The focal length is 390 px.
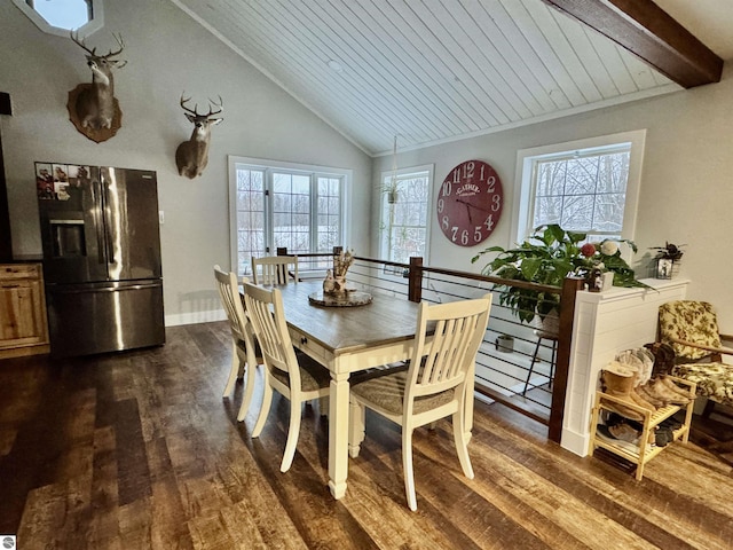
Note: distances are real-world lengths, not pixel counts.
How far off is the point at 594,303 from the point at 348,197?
439 centimetres

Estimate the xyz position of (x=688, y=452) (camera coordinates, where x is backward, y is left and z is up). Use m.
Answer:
(-2.40, -2.00, -1.10)

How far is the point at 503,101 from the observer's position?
12.9ft

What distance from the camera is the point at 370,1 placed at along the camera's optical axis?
330 cm

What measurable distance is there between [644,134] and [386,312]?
269cm

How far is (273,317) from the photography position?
2.02 meters

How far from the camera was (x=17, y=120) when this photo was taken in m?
3.88

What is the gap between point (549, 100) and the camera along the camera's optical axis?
370 centimetres

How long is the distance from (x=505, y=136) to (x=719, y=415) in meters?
3.11

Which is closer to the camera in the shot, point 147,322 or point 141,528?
point 141,528

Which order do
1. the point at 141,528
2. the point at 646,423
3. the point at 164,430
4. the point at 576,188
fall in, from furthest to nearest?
the point at 576,188 > the point at 164,430 > the point at 646,423 > the point at 141,528

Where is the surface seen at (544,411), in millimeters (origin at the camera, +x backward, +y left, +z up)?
(-2846, -1308, -1005)

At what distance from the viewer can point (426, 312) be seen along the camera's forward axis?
165 cm

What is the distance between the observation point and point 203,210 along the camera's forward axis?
4.90 m

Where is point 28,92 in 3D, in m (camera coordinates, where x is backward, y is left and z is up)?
(-3.89, 3.40, 1.83)

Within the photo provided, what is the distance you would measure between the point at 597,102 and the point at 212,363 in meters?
4.26

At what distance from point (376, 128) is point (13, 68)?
3932 mm

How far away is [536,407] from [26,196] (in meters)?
5.22

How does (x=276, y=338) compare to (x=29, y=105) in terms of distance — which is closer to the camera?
(x=276, y=338)

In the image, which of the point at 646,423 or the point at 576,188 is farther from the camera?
the point at 576,188

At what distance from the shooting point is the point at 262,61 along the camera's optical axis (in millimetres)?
4863

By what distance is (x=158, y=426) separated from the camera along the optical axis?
8.31 feet

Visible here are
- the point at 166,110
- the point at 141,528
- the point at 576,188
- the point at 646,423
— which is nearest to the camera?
the point at 141,528
